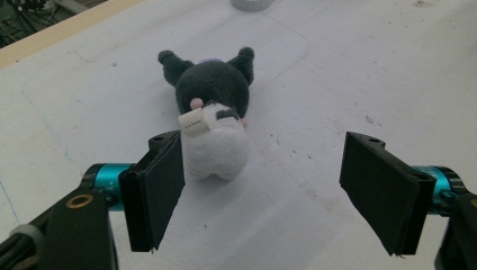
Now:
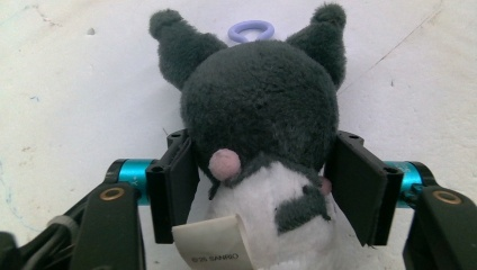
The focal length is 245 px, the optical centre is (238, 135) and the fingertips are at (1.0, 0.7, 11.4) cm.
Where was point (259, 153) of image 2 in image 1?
[210, 99]
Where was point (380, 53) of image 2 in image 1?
[278, 73]
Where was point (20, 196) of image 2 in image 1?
[73, 152]
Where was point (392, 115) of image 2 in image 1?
[283, 99]
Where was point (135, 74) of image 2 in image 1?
[145, 86]
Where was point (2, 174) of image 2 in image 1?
[60, 141]
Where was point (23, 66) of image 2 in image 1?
[68, 84]
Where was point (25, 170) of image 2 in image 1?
[75, 139]
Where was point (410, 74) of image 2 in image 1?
[292, 82]
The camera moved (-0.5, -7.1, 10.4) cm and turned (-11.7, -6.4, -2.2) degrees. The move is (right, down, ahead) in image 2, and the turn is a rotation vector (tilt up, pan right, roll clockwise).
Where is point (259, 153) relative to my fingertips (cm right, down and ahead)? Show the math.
Same point in image 1: (210, 99)
Lens distortion: small
Corrected for the turn = (210, 99) rotated by (11.7, 6.4, 2.2) degrees = (239, 45)
Shift in y = 45 − 153 = -108 px
Pixels from centre = 45 − 135 = -90 px
Depth = (focal length × move down − pixels from centre × move ahead) ÷ shift = (245 × (-7.1) − (-90) × 10.4) ÷ (-108) = (-1739.5 − (-936)) ÷ (-108) = -803.5 ÷ (-108) = 7.4 cm
Right of the camera = (x − centre x) × depth ÷ focal length = (259 − 238) × 7.4 ÷ 245 = 0.6 cm
Down from the camera = (y − centre y) × depth ÷ focal length = (153 − 135) × 7.4 ÷ 245 = 0.5 cm
From the fingertips = (right, down, depth) − fingertips = (0.6, 0.5, 7.4) − (1.0, 0.7, 11.4) = (-0.4, -0.2, -4.0) cm
Is that point where the fingertips would close? maybe
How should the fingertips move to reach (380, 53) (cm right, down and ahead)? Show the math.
Same point in image 1: (278, 73)
Lens distortion: small
Corrected for the turn = (278, 73) rotated by (11.7, 6.4, 2.2) degrees = (315, 16)
Shift in x = 315 − 380 = -65 px
Pixels from centre = 315 − 238 = 77 px
Depth = (focal length × move right − pixels from centre × move ahead) ÷ shift = (245 × (-0.5) − 77 × 10.4) ÷ (-65) = (-122.5 − 800.8) ÷ (-65) = -923.3 ÷ (-65) = 14.2 cm
Right of the camera = (x − centre x) × depth ÷ focal length = (380 − 238) × 14.2 ÷ 245 = 8.2 cm
Down from the camera = (y − centre y) × depth ÷ focal length = (53 − 135) × 14.2 ÷ 245 = -4.8 cm
From the fingertips = (right, down, depth) − fingertips = (8.2, -4.8, 14.2) − (1.0, 0.7, 11.4) = (7.2, -5.5, 2.8) cm
Is that point where the fingertips would close? no
